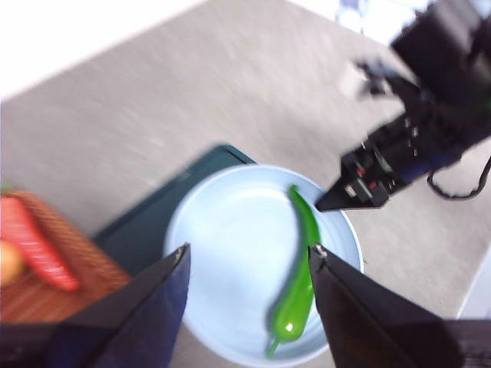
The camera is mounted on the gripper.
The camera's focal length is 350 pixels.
### Is the plate at <231, 245> right of the gripper or left of it?
left

### The plate at <231, 245>: still ahead of the fingertips after they advance 0.32 m in the direction they face? Write 1 for yes and 0 for no.
0

